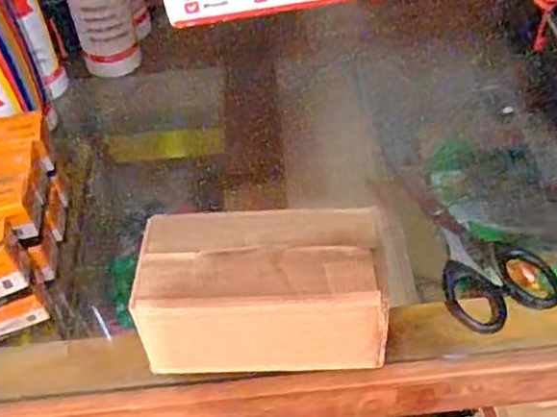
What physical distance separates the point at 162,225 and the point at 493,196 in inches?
13.86

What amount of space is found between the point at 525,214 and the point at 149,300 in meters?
0.383

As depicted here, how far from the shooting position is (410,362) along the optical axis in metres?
0.346

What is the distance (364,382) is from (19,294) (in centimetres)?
19.2

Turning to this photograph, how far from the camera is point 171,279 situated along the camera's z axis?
0.308m

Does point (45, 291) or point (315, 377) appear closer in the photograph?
point (315, 377)

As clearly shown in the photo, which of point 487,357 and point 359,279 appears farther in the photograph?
point 487,357

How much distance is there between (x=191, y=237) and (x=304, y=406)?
0.369ft

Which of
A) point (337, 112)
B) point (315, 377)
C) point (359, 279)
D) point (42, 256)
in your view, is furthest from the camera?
point (337, 112)

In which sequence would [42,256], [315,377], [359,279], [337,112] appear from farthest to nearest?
1. [337,112]
2. [42,256]
3. [315,377]
4. [359,279]

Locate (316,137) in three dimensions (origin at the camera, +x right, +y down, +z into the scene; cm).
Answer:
(3.8, -7.2, 65.5)

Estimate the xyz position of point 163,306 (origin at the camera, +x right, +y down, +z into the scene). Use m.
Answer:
(-0.055, 0.046, 0.302)

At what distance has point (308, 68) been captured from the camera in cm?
63.0

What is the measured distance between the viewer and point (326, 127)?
0.642 metres

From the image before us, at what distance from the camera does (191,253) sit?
31.7 centimetres

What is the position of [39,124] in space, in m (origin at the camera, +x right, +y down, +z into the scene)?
(-0.148, -0.052, 0.394)

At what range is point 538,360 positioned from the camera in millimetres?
346

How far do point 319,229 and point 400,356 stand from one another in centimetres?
8.6

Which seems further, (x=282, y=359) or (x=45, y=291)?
(x=45, y=291)

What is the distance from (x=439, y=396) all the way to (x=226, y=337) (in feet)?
0.407

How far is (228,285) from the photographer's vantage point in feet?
1.007

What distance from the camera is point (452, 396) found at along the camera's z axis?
0.350 metres

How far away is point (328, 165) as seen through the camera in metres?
0.654
